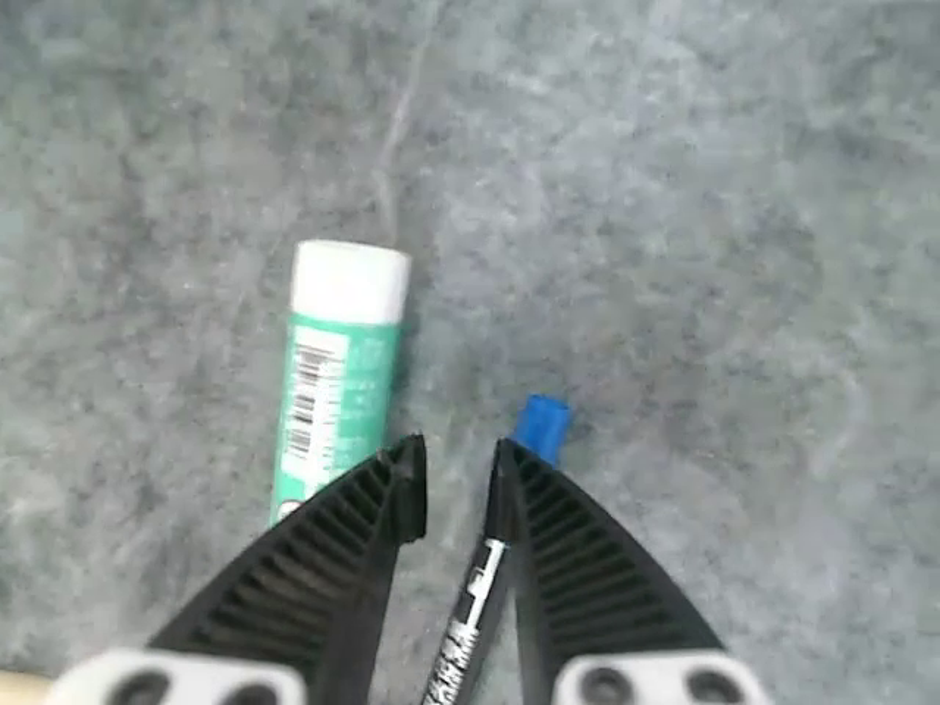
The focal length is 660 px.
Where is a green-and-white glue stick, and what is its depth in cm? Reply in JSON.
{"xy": [338, 382], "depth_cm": 12.3}
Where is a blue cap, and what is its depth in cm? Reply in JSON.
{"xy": [542, 425], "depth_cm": 13.0}
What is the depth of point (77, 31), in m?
0.131
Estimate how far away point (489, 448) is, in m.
0.140
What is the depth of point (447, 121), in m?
0.129
